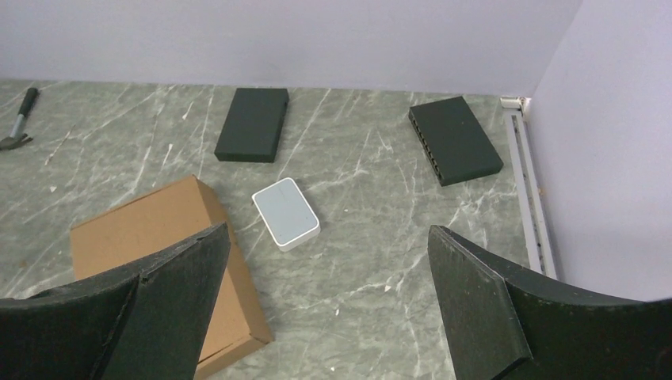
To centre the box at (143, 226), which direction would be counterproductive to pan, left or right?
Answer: Right
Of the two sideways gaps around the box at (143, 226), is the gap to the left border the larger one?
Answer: No
